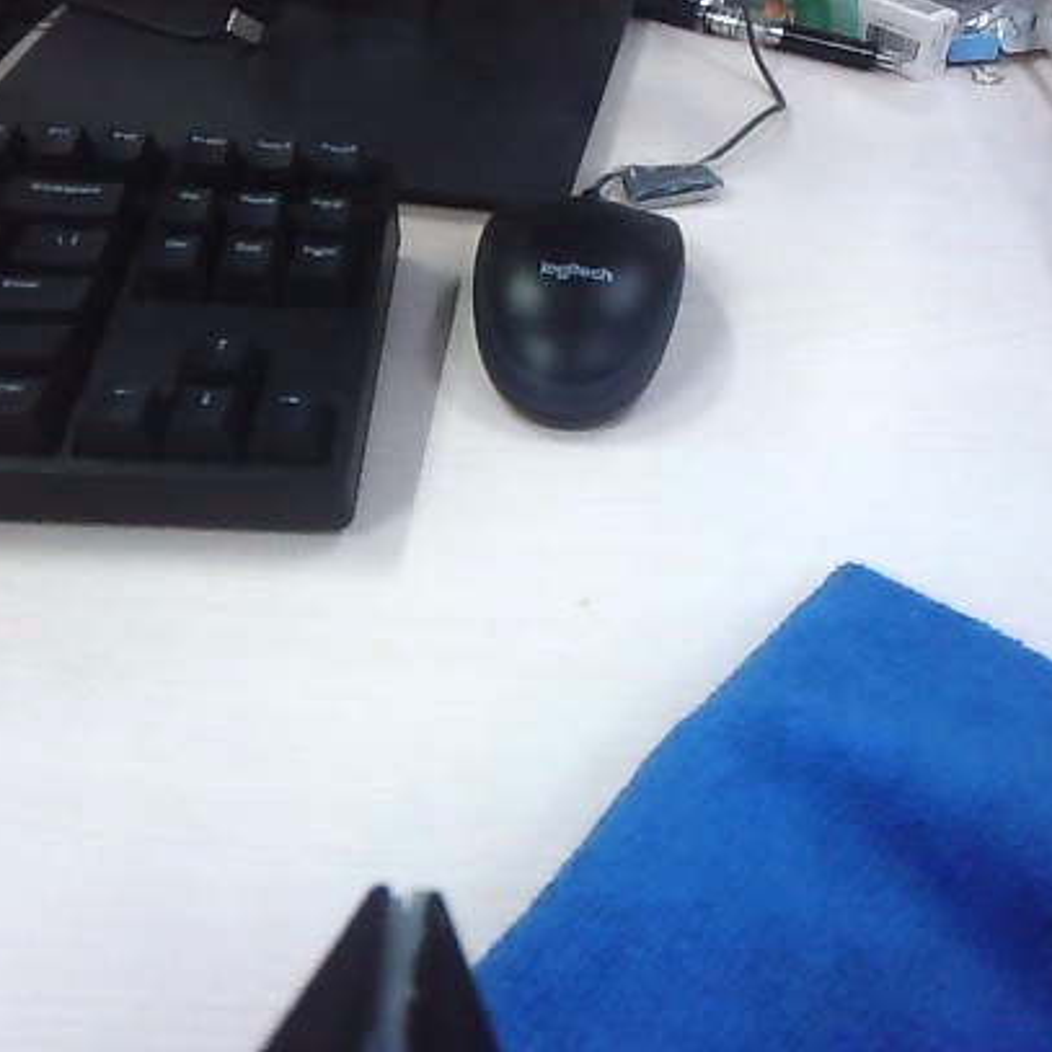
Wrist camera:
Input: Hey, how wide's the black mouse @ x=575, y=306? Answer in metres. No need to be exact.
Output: Probably around 0.06 m.
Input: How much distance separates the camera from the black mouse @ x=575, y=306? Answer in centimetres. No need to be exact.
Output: About 32 cm.
